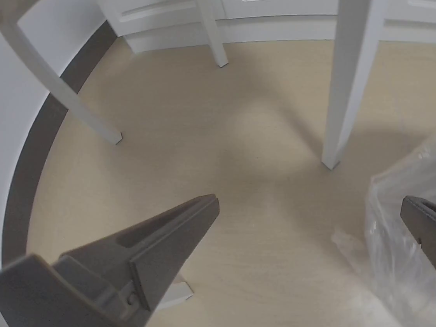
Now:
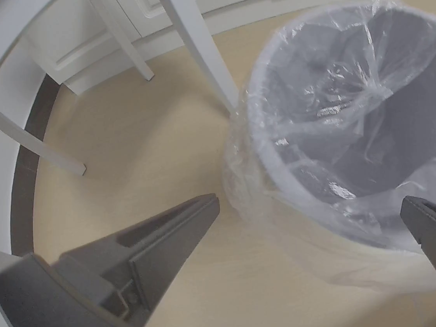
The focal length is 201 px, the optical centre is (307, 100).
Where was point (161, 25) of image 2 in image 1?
[254, 13]
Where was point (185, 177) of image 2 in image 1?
[243, 197]
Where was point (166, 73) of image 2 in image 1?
[242, 65]
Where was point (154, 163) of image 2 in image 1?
[207, 167]
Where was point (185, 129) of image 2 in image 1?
[254, 140]
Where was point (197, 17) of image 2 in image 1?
[377, 46]
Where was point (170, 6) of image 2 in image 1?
[359, 20]
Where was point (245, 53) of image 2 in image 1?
hidden
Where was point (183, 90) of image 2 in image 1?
[260, 92]
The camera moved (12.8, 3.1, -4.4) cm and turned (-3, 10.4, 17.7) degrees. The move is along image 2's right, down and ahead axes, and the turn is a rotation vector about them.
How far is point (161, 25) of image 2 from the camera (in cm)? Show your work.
Same point in image 1: (254, 13)
Lens distortion: too large to triangulate
Depth ~ 46.2 cm
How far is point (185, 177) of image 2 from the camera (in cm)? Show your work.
Same point in image 1: (243, 197)
Lens distortion: too large to triangulate
Depth ~ 34.1 cm
